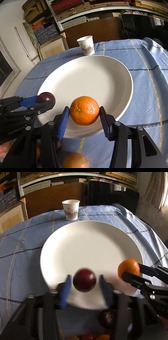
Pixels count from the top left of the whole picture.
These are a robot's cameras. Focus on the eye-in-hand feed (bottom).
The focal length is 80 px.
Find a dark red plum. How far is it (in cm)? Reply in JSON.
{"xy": [84, 280], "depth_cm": 11.1}
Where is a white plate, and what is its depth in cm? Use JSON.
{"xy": [86, 243], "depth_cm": 23.4}
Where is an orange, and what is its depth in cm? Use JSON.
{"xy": [129, 266], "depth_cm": 13.5}
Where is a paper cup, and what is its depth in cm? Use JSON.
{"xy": [71, 210], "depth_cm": 27.6}
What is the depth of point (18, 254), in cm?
20.3
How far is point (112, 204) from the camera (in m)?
0.990
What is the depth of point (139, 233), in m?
0.276
